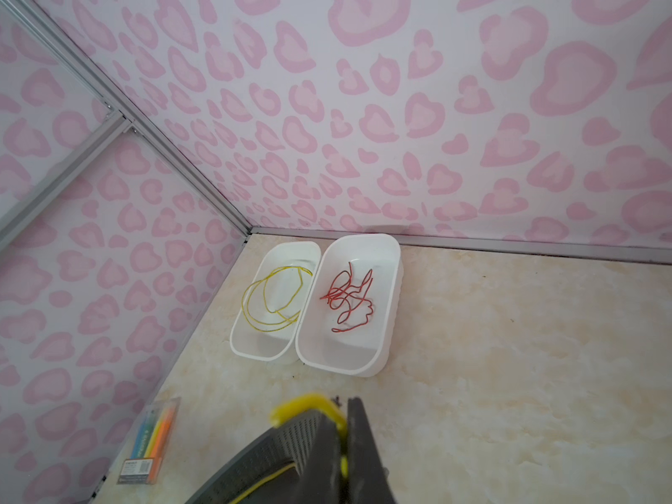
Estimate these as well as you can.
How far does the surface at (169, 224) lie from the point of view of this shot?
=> 75.7 cm
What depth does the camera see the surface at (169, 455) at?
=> 56.7 cm
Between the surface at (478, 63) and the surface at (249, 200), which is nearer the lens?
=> The surface at (478, 63)
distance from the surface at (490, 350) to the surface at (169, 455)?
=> 63.1 cm
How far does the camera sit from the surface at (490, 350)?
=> 40.7 cm
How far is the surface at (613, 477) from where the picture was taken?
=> 29.0 cm
